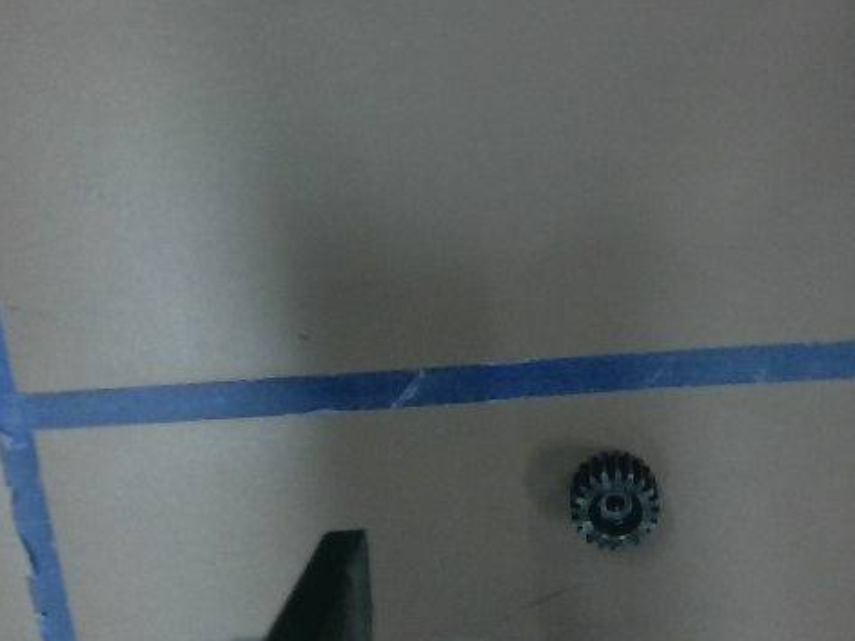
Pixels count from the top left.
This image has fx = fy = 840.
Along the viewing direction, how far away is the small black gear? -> The distance from the camera to the small black gear comes out to 21.0cm.
